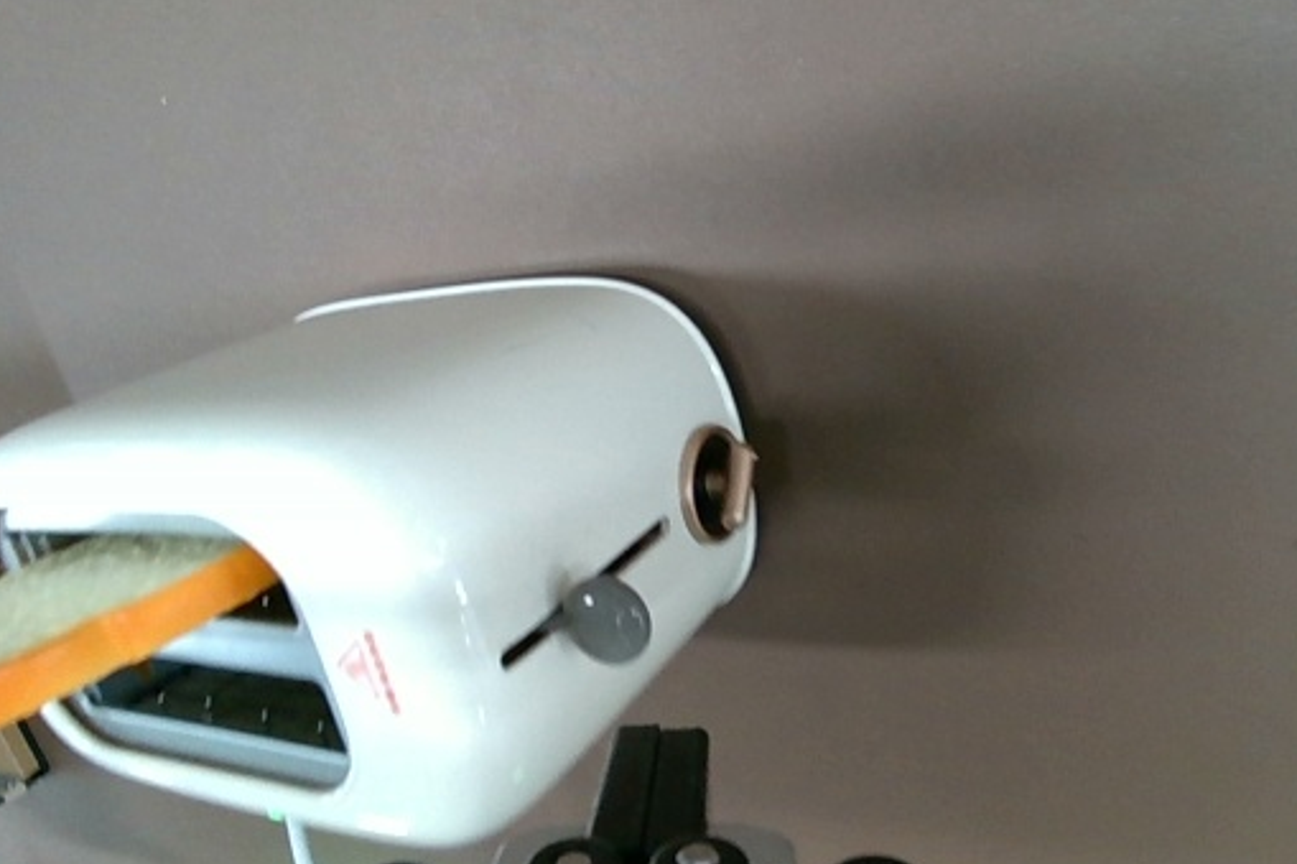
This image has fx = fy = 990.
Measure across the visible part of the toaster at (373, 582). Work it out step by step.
True span ≈ 25.8 cm
Opposite edges: (43, 715), (741, 436)
Span in pixels = sqrt((741 - 43)^2 + (715 - 436)^2) = 752 px
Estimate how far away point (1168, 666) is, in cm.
32.2
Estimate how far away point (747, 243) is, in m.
0.332
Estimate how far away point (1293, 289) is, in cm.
26.6
